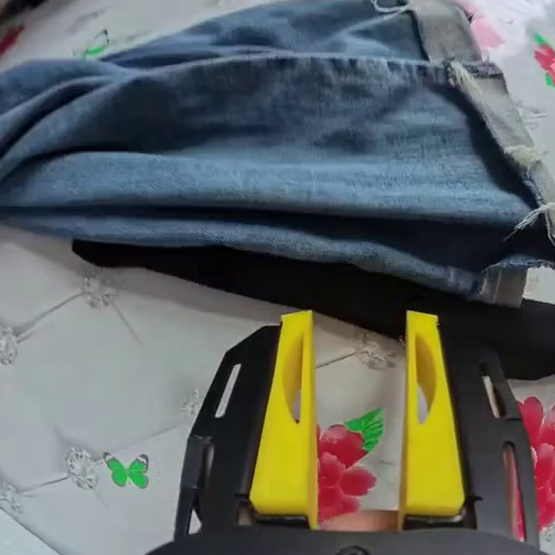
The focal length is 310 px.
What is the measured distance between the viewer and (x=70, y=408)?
22.2cm

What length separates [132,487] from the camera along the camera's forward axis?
0.206m

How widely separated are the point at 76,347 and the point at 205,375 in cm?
11.9

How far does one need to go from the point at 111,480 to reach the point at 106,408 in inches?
2.49

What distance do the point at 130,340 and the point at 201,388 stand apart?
6.9 cm

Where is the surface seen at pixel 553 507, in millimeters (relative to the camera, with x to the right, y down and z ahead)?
(269, 227, 168)

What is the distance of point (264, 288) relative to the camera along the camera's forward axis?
228 mm

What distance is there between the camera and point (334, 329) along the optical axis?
0.737 ft

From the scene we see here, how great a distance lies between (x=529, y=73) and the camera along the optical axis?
24.6cm

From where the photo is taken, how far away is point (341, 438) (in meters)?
0.211

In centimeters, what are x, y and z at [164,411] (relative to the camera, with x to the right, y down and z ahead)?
(-8.9, 9.7, 21.7)

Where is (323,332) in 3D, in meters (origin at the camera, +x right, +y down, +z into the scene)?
(0.034, 0.040, 0.225)

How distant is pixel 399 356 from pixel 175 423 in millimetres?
179

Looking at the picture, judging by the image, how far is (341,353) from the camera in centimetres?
22.1

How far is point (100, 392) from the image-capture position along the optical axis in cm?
22.3

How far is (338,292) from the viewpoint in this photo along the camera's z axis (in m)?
0.217

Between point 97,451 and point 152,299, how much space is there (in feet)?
0.448

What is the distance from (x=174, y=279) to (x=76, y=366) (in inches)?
4.48
